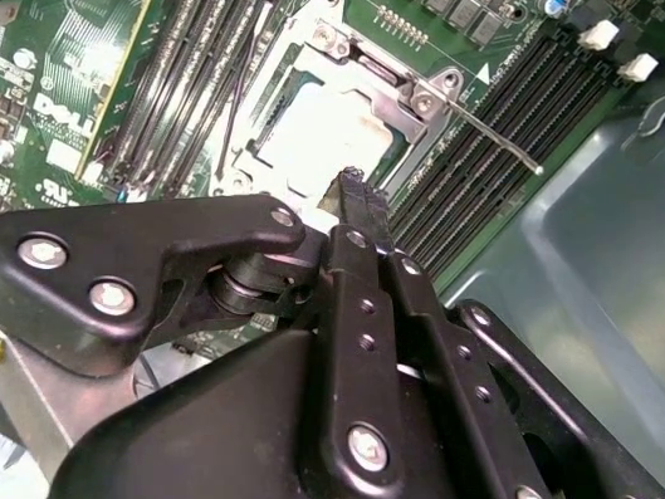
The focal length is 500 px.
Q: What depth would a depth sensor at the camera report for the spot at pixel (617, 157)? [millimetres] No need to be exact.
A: 198 mm
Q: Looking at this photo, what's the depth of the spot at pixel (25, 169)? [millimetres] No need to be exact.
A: 217 mm
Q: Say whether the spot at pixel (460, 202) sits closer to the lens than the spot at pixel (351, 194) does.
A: no
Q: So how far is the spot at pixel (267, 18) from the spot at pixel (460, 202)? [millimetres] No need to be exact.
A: 111 mm
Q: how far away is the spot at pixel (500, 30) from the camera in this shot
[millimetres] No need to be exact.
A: 187 mm
